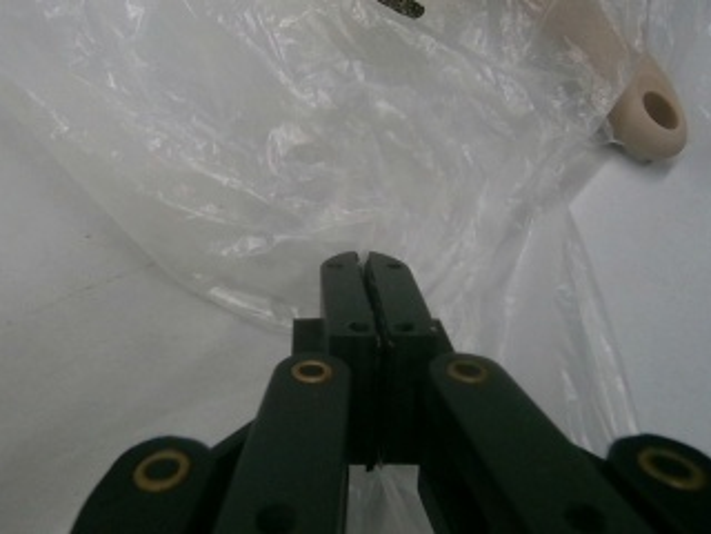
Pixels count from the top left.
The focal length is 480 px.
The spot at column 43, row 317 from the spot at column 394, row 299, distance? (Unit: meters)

0.083

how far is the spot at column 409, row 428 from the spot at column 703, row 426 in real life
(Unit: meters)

0.068

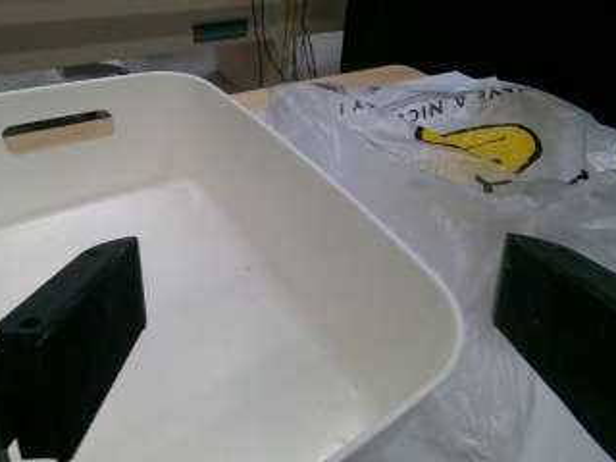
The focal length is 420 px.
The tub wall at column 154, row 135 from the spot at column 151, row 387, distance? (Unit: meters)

0.188

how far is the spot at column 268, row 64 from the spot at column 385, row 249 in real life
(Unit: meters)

1.624

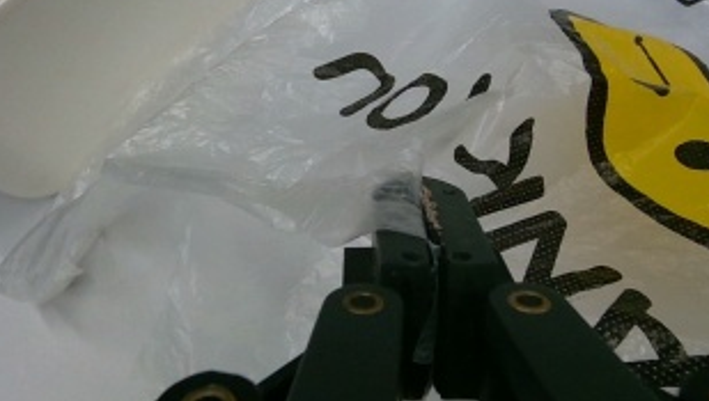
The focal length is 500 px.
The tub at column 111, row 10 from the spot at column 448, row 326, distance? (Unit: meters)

0.204

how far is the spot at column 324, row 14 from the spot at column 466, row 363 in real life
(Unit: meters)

0.220

